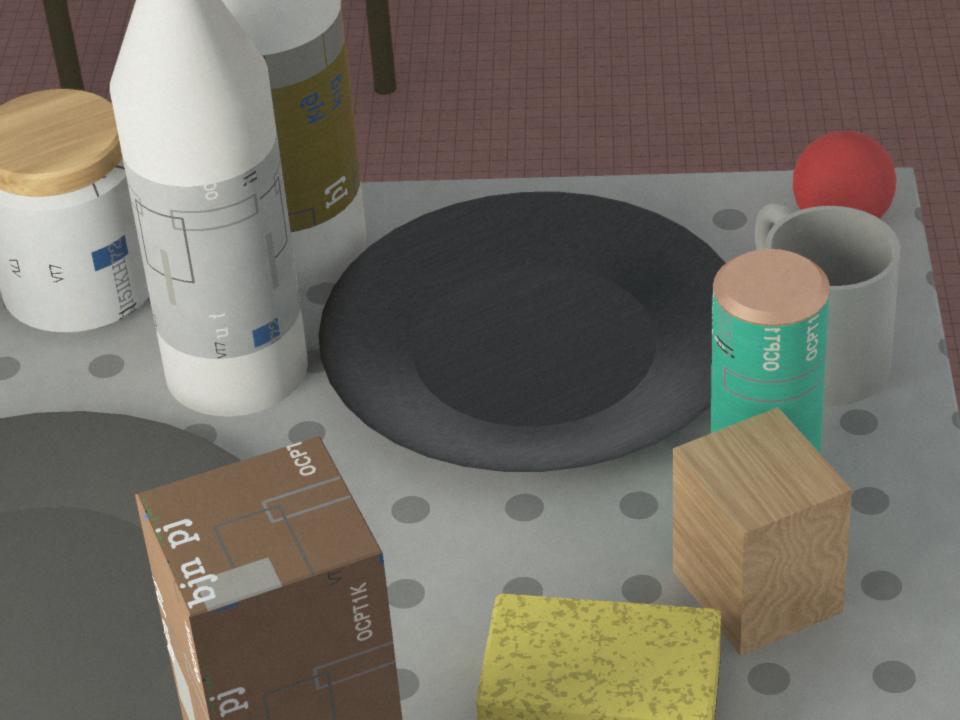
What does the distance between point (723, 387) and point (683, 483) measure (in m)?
0.054

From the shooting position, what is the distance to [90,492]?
1.168m

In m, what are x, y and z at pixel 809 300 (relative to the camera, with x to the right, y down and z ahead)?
(0.148, -0.027, 1.052)

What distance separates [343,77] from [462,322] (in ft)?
0.476

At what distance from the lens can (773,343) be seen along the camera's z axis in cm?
105.5

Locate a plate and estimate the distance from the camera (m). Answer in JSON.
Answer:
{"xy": [525, 331], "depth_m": 1.246}

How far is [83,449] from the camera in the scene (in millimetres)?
1183

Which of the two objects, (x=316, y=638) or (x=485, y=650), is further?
(x=485, y=650)

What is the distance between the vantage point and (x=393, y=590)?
43.92 inches

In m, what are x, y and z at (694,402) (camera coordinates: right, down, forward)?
(0.108, 0.021, 1.178)

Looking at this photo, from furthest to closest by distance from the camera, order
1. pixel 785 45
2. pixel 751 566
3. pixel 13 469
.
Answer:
pixel 785 45 → pixel 13 469 → pixel 751 566

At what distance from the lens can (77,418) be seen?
1.196 metres

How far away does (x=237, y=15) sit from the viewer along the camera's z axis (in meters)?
1.171

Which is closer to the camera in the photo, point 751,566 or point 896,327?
point 751,566

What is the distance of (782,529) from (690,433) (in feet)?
0.532

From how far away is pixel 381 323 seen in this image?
4.094ft

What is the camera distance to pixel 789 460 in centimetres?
105.2

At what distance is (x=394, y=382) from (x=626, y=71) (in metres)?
1.757

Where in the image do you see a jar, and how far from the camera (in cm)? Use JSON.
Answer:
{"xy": [66, 214], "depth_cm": 121.2}
